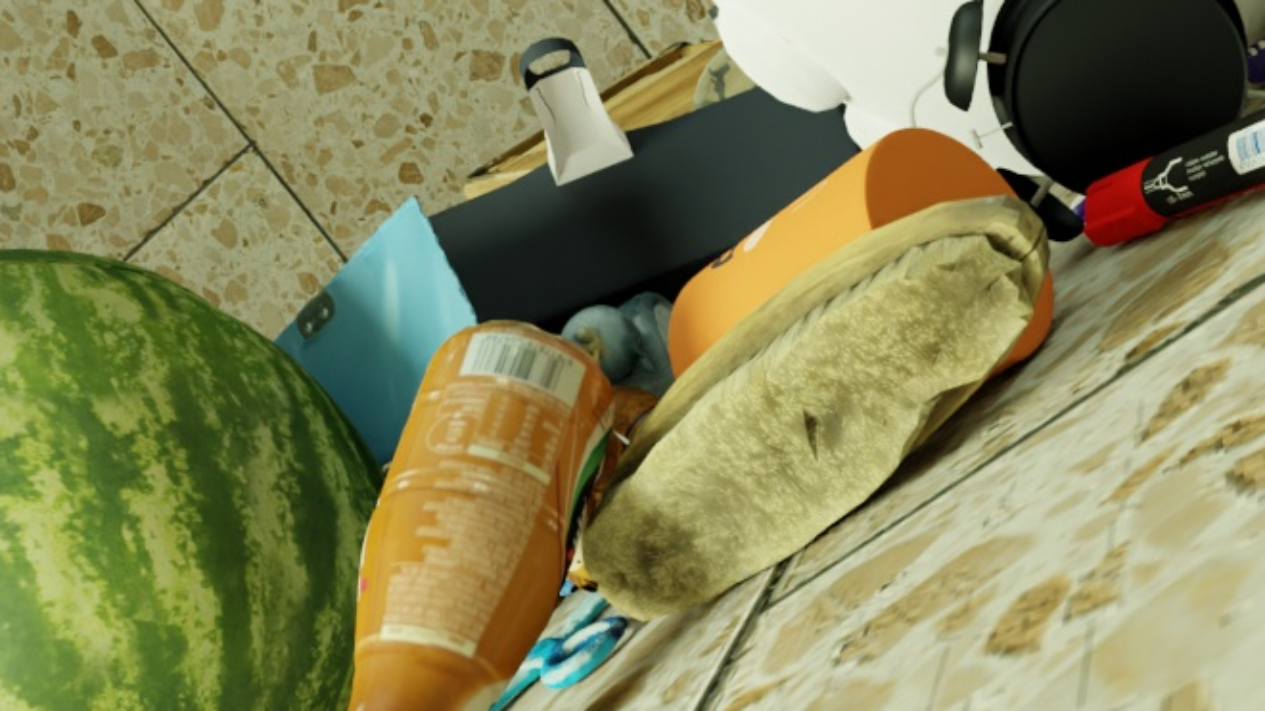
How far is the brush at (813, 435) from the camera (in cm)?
49.8
